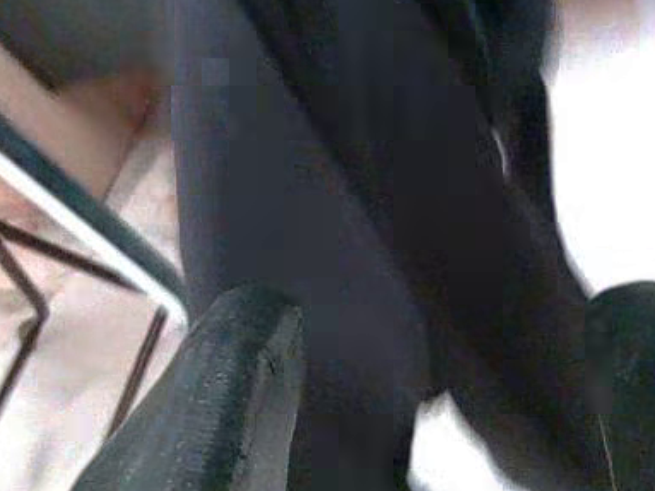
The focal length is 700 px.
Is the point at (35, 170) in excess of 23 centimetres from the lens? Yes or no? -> yes
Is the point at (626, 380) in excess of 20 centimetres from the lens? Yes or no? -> no
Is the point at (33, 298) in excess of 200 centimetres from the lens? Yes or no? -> no
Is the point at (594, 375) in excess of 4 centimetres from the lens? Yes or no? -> yes
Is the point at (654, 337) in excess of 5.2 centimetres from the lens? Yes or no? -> yes
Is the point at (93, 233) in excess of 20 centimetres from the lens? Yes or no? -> yes
